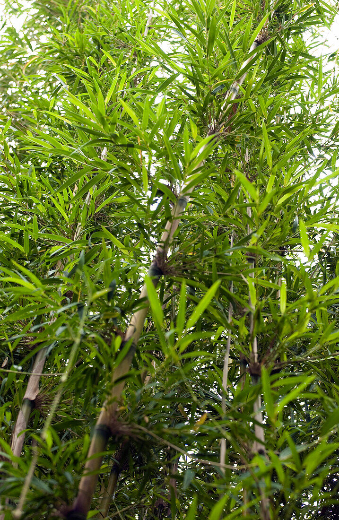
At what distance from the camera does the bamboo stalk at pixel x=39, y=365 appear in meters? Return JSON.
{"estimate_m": 2.34}

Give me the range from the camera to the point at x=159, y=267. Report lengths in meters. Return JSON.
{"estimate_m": 2.07}

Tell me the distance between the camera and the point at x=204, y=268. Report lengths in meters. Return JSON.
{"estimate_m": 2.05}

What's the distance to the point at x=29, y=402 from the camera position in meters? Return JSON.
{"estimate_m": 2.23}

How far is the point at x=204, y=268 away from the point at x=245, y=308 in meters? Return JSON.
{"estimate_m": 0.28}

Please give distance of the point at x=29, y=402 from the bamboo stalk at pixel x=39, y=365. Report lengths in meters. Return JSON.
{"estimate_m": 0.17}

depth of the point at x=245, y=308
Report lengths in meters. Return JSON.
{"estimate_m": 2.20}

